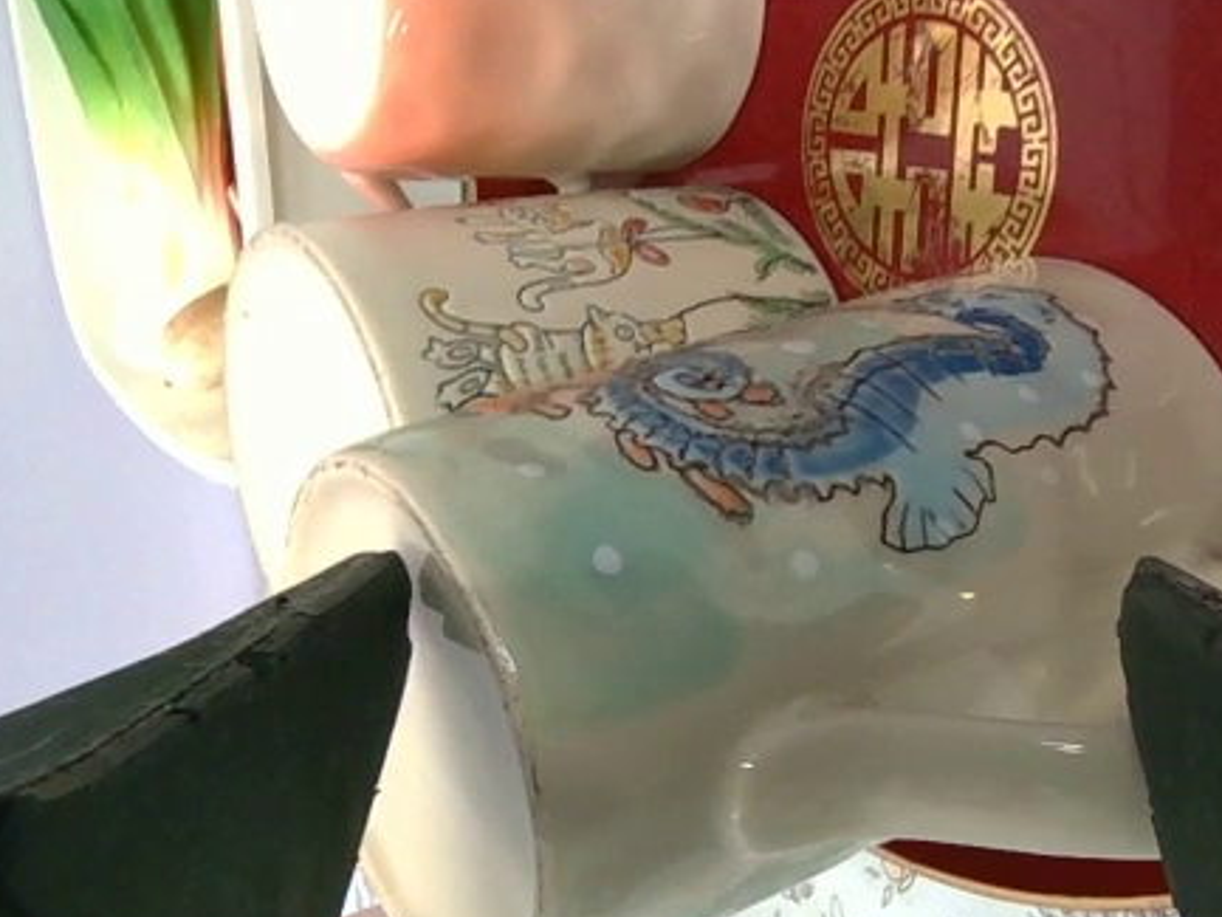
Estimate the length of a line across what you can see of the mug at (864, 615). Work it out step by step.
True size ≈ 7.6 cm
Opposite edges: (793, 320), (919, 838)
Apparent size = √((919 - 793)² + (838 - 320)²) = 533 px
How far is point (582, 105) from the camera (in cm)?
26.2
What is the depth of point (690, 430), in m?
0.154
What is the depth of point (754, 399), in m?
0.162
